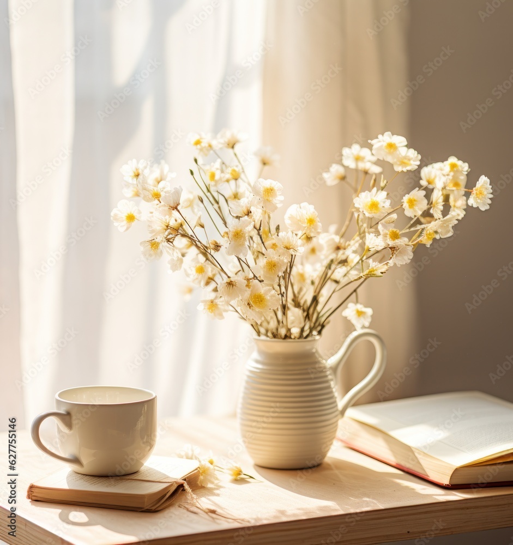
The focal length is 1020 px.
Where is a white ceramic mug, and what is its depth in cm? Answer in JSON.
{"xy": [102, 428], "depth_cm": 90.3}
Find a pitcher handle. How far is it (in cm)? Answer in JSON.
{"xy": [372, 375], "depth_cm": 107.2}
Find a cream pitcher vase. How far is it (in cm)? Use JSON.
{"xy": [297, 399], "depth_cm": 99.8}
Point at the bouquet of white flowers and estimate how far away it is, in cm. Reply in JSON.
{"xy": [291, 246], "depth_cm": 93.4}
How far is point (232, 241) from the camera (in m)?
0.93
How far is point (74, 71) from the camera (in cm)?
115.8
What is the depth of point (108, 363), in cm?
120.4
